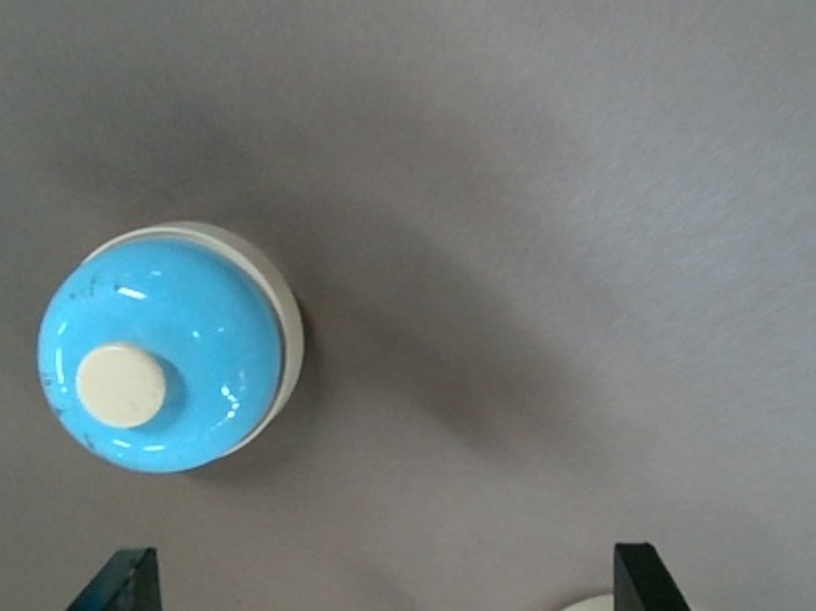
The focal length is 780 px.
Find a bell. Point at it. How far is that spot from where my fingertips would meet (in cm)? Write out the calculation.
Where the fingertips would meet: at (386, 560), depth: about 16.4 cm
Bell: at (164, 350), depth: about 17.3 cm
Forward = object depth - fingertip depth = 17.3 - 16.4 = 0.9 cm
Right of the fingertips: about -5.0 cm
Down from the fingertips: about -4.4 cm
Total distance = sqrt(forward^2 + right^2 + down^2) = sqrt(0.9^2 + (-5.0)^2 + (-4.4)^2) = 6.7 cm
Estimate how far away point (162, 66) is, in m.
0.201
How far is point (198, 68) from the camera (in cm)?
20.0
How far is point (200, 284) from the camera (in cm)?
17.9
